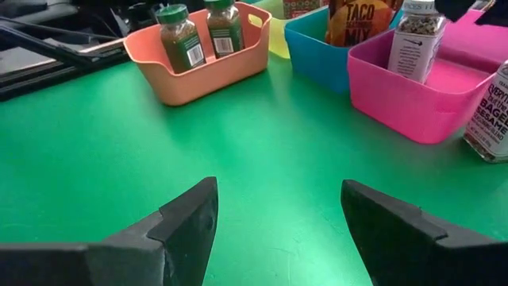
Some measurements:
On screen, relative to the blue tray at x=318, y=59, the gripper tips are lower.
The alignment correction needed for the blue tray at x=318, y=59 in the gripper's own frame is 6.7 cm to the right and 4.0 cm up.
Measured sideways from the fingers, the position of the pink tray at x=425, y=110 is 14.1 cm to the right.
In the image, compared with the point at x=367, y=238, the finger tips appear higher.
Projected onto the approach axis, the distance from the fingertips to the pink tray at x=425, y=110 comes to 13.4 cm.
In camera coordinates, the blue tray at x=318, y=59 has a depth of 33.8 cm.
